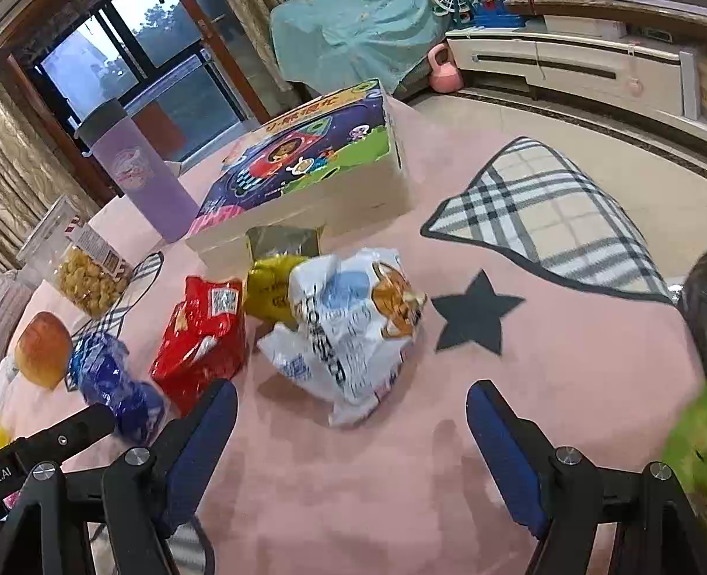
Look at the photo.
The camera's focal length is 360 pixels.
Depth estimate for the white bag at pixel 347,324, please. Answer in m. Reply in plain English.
The depth of the white bag at pixel 347,324 is 0.143 m.
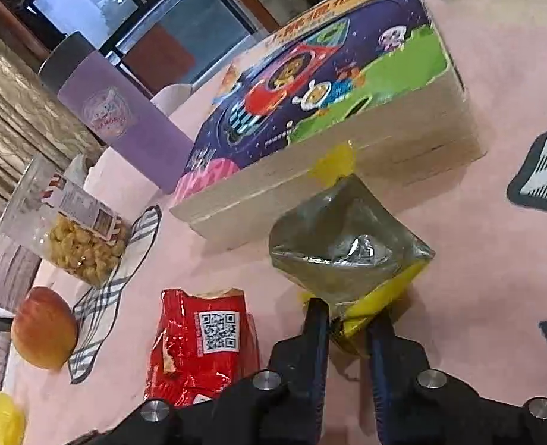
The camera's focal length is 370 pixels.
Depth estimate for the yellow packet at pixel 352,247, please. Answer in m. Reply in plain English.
The depth of the yellow packet at pixel 352,247 is 0.110 m.
